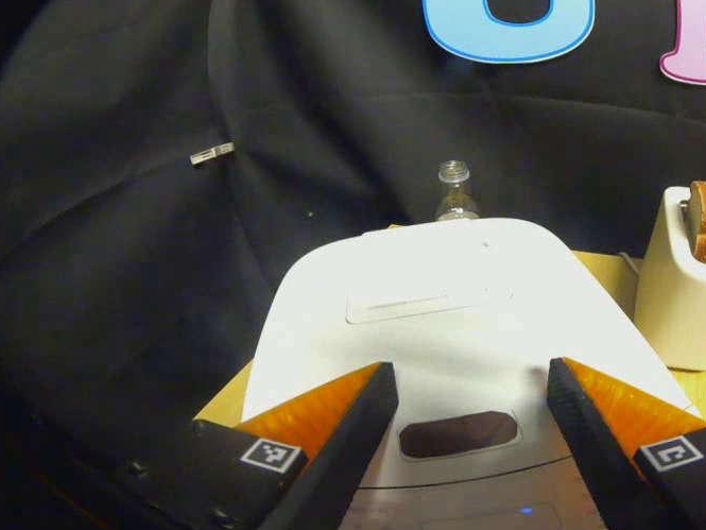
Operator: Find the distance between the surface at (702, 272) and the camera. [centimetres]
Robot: The camera is 17.4 cm from the surface at (702, 272).
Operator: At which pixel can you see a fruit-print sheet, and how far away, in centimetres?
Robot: I can't find the fruit-print sheet in this picture.
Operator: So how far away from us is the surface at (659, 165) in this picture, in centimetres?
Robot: The surface at (659, 165) sits about 33.8 cm away.
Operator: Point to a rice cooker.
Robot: (464, 314)
